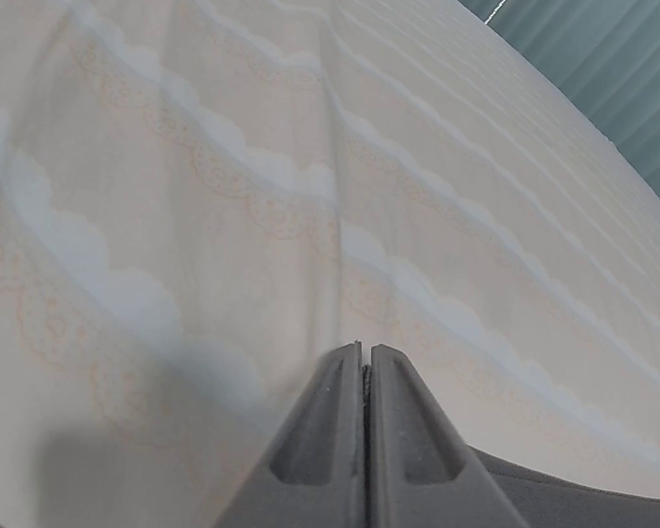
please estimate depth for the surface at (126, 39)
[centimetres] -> Approx. 12.9 centimetres
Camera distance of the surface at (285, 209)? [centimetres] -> Approx. 12.7 centimetres
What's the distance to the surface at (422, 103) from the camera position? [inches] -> Approx. 9.1 inches
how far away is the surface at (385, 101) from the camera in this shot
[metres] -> Approx. 0.206 metres
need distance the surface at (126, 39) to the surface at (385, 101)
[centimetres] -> Approx. 16.0 centimetres
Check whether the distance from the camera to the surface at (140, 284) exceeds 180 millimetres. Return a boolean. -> False
